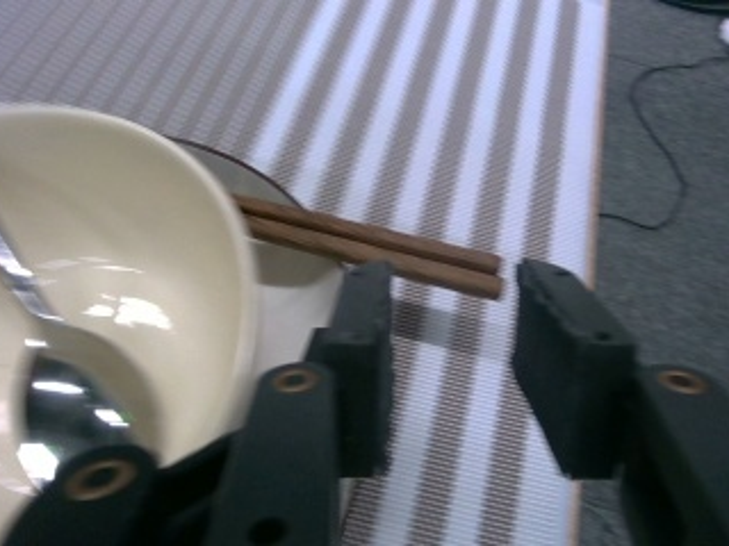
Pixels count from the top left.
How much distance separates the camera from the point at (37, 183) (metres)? 0.147 meters.
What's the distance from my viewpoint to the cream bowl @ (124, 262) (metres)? 0.160 meters.
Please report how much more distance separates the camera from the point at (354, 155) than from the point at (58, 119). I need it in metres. 0.086 meters.
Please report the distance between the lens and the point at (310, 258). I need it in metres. 0.174 meters.
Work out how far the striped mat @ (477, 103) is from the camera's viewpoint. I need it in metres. 0.236 meters.
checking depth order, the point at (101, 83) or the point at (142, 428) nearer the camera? The point at (142, 428).
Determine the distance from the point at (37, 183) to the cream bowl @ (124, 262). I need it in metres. 0.031 meters.
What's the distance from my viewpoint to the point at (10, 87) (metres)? 0.234 meters.
